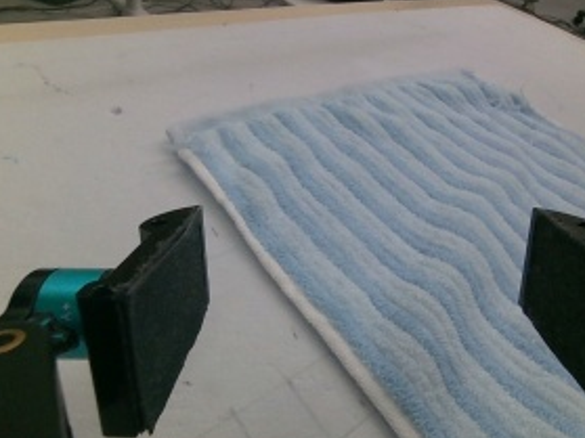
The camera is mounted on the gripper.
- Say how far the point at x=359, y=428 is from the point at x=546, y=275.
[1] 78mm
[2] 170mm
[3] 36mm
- 1
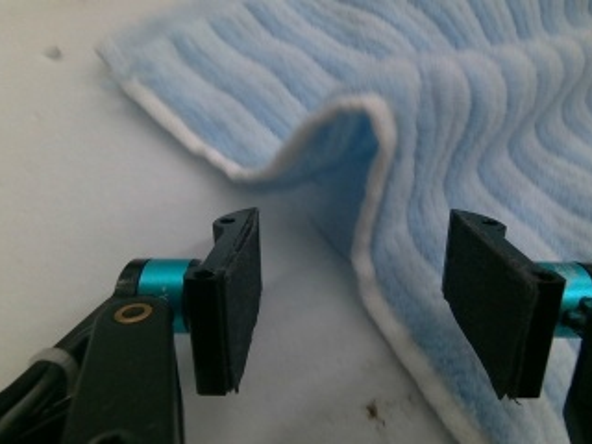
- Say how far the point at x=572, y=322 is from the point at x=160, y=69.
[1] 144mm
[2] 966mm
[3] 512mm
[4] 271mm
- 1
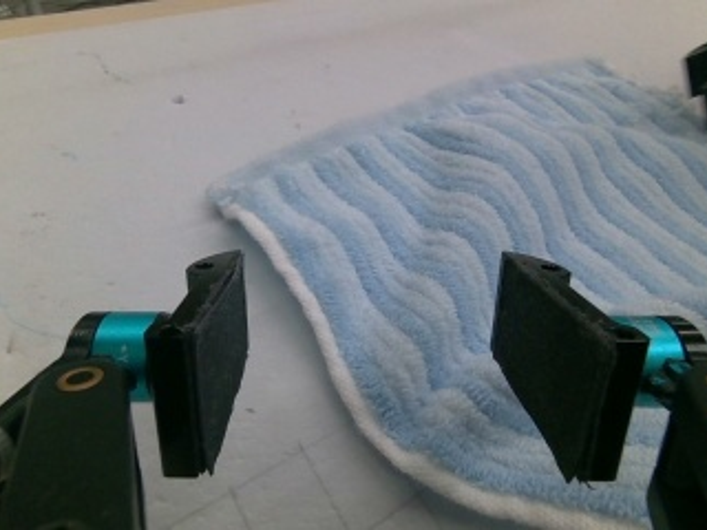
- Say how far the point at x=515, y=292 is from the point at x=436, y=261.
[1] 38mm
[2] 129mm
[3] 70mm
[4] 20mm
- 3
